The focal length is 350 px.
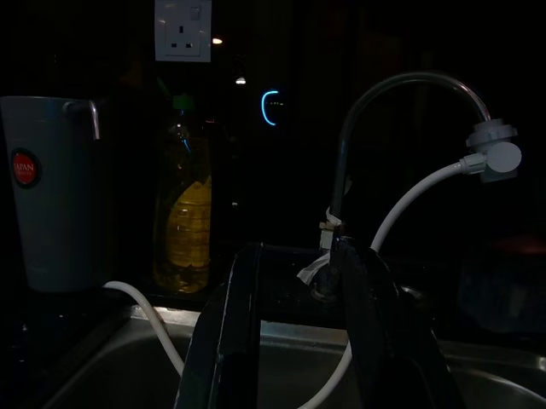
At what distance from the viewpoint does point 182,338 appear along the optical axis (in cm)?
41.1

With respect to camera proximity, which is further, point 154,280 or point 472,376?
point 154,280

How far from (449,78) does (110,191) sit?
40.7cm

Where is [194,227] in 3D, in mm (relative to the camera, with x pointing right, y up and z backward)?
(-102, -38, -451)

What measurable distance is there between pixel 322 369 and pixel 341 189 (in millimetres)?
217

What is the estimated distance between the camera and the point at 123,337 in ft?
1.302

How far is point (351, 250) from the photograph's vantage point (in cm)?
9.7

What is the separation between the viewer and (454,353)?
1.309 ft

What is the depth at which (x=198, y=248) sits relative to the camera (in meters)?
0.454

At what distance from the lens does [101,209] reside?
424 millimetres

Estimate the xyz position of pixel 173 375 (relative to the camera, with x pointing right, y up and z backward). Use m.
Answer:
(-0.114, -0.206, -0.396)

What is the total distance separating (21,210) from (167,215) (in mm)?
165

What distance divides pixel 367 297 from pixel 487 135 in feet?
1.051

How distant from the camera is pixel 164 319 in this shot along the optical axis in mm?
423

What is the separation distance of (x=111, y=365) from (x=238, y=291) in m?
0.368

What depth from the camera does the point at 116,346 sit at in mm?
383

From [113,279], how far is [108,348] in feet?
0.332

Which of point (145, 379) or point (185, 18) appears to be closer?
point (145, 379)

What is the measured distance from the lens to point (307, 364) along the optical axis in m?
0.405

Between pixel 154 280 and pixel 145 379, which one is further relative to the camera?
pixel 154 280

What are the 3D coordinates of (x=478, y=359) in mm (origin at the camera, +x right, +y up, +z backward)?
(241, -188, -395)
